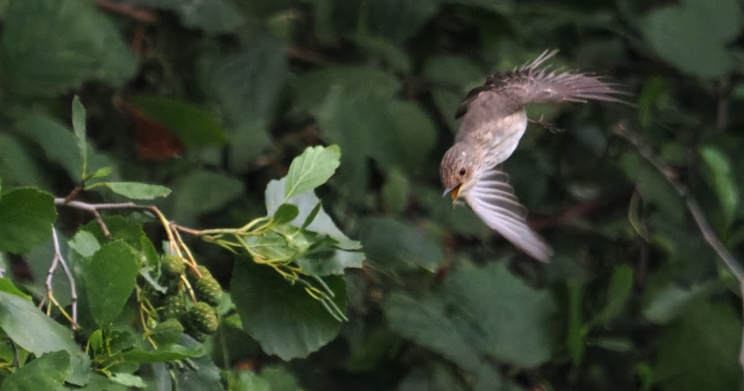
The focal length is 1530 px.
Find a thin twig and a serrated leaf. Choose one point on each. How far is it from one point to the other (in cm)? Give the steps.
Thin twig: at (70, 278), depth ≈ 74.4 cm
Serrated leaf: at (283, 310), depth ≈ 78.6 cm
Difference across the image ≈ 10.3 cm
Depth difference = 78.6 - 74.4 = 4.2 cm
Total distance = √(difference across the image² + depth difference²) = √(10.3² + 4.2²) = 11.1 cm
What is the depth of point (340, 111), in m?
1.095
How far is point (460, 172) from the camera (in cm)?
97.7
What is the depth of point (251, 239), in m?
0.773
